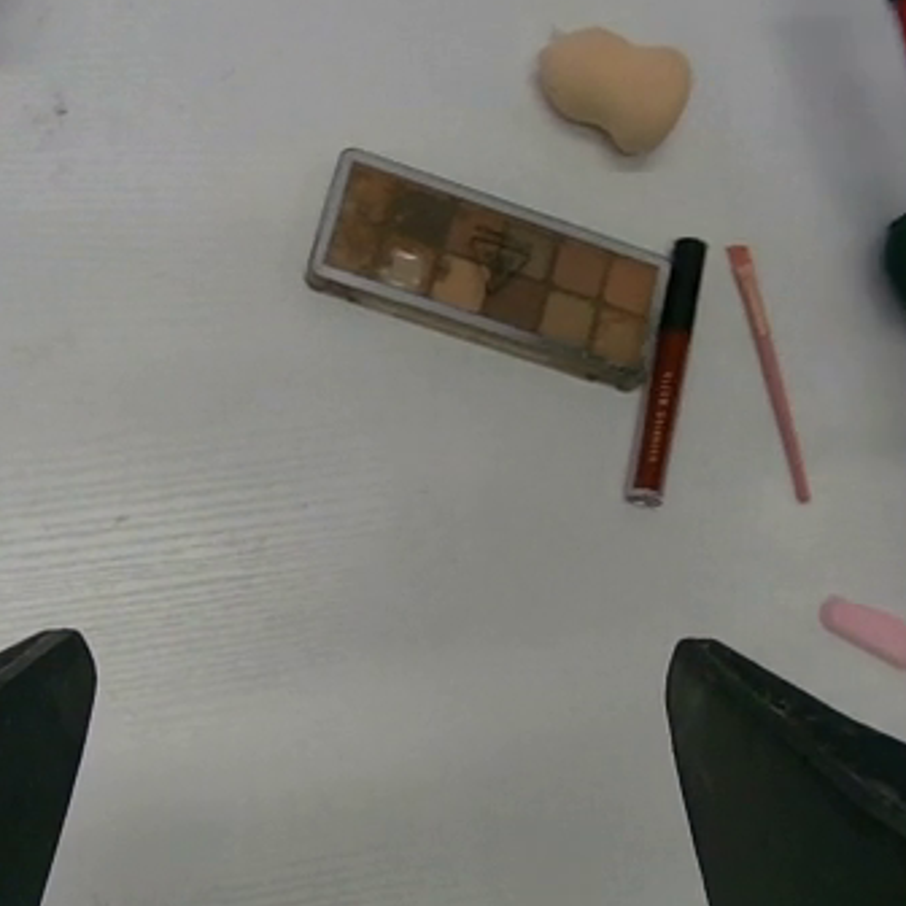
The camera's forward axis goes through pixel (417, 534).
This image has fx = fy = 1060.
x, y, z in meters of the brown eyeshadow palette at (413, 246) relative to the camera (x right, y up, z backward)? (-0.002, 0.102, -0.375)
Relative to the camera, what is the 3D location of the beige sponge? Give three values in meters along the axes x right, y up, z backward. (0.074, 0.160, -0.377)
